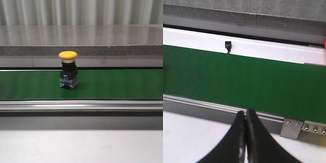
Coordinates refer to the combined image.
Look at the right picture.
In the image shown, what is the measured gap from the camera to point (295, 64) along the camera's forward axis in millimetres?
382

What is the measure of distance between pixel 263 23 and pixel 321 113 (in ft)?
1.070

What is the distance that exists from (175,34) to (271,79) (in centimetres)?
42.9

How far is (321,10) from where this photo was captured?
501mm

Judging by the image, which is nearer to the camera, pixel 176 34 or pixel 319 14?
pixel 319 14

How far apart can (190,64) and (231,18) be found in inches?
8.92

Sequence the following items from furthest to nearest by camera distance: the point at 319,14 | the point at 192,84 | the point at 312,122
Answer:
the point at 319,14 → the point at 192,84 → the point at 312,122

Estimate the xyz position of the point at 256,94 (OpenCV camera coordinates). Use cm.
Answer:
(2.4, 2.6, 32.9)

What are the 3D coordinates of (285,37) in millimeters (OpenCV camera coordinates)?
(133, -143, 547)

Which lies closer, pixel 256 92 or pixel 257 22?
pixel 256 92

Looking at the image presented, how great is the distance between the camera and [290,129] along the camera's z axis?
314 mm

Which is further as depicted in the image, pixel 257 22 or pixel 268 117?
pixel 257 22

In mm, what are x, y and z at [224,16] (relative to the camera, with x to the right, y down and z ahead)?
(-62, -207, 527)

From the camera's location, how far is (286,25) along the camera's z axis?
1.630 ft

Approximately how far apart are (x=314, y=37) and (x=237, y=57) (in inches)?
10.83

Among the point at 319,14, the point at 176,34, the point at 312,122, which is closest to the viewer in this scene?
the point at 312,122

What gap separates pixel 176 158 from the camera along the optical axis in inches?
12.74

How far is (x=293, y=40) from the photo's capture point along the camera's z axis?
0.550 m

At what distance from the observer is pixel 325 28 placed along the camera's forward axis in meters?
0.473

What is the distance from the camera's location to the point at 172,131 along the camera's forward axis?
14.13 inches

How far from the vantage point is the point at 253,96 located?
1.071 ft

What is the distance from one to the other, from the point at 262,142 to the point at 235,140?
0.039ft

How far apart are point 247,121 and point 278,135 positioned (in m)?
0.272
